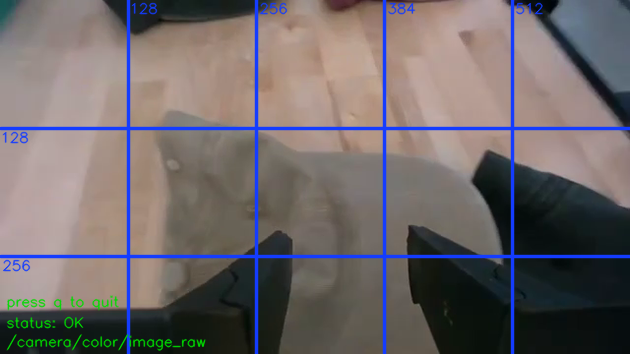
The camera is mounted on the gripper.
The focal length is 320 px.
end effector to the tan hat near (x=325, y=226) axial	2.3 inches
